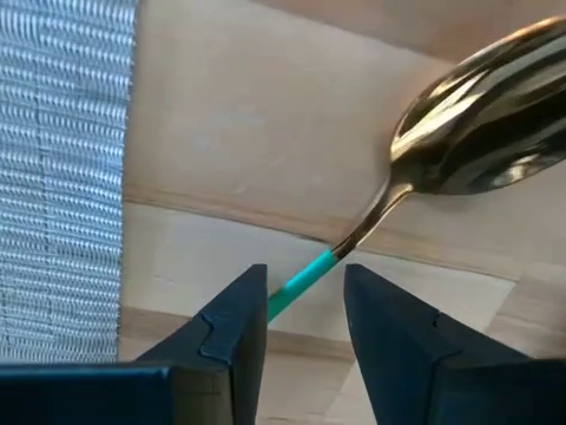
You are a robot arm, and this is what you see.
Depth check: is point (329, 229) in front of point (410, 319) from the camera's point of view? Return a boolean.

false

depth of the gold spoon located at (504, 106)

about 8.4 centimeters

I want to know how far the gold spoon located at (504, 106) is from point (184, 58).

about 7.0 centimeters

What's the range from the camera to point (33, 202)?

about 9.6 centimeters

In three-dimensional space, how far apart are point (410, 319) and point (33, 202)?

about 9.4 centimeters

